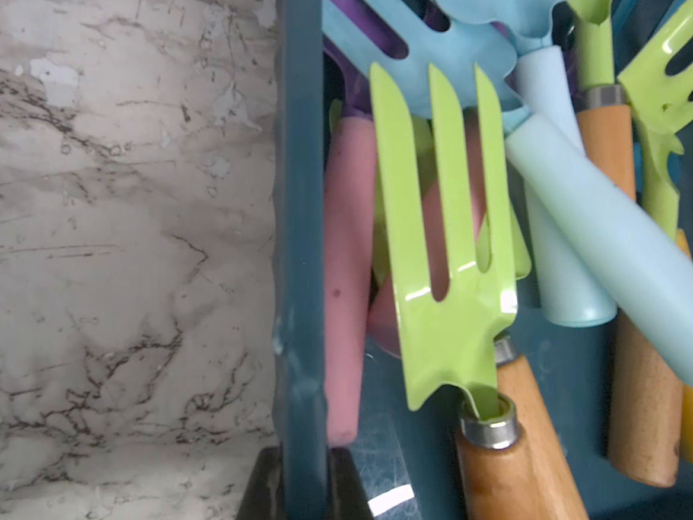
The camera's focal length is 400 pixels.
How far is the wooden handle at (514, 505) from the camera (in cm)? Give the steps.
Actual size ≈ 2.1 cm
Edge pixels: (469, 513), (539, 502)
Size in pixels = √((539 − 469)² + (513 − 502)²) = 71 px
Distance = focal length × actual size / size in pixels = 400 × 2.1 / 71 = 11.8 cm
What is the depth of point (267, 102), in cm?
15.6
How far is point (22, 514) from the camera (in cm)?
11.9
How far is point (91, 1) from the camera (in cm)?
14.1
